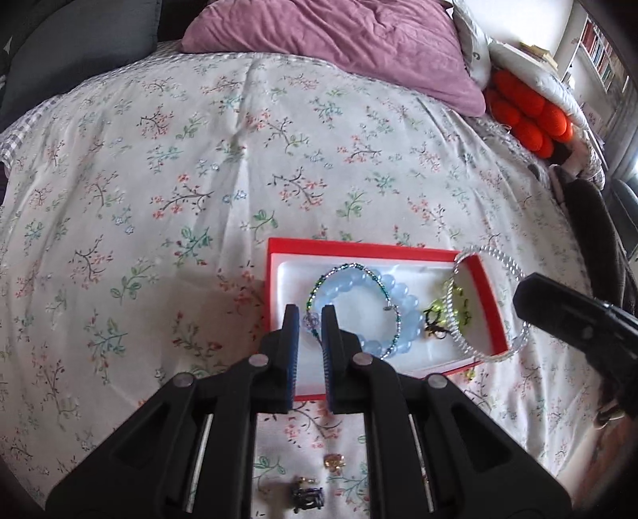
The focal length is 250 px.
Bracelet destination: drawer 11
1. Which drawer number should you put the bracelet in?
The bracelet should go in drawer 11.
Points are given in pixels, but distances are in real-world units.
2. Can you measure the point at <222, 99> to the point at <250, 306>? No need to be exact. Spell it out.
Twenty-six centimetres.
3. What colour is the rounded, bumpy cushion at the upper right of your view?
Orange-red.
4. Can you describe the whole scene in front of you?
Your two black gripper fingers reach over a bed covered with a white sheet patterned with small flowers and leaves. A shallow box with a red rim and white inside lies on the sheet, holding bracelets, with a silvery one draped over its right edge. Pillows lie at the far side of the bed, and there are books on a shelf in the background.
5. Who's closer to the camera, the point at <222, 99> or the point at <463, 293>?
The point at <463, 293>.
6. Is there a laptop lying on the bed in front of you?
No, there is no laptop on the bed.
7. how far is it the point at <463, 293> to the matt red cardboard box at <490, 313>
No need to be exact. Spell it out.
Three centimetres.
